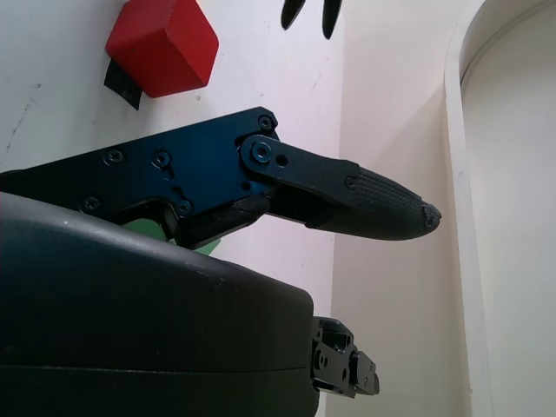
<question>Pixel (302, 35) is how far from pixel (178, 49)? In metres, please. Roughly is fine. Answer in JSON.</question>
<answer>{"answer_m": 0.46}</answer>
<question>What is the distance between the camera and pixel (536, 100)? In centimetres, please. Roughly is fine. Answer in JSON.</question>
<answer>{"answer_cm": 82}</answer>
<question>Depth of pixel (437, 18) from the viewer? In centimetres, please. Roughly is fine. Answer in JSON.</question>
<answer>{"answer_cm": 96}</answer>
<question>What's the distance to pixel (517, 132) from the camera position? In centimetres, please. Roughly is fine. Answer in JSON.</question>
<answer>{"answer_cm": 81}</answer>
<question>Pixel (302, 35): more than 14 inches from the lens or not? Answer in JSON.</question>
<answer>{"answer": true}</answer>
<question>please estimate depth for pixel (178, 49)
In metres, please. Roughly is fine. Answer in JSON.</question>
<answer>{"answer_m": 0.21}</answer>
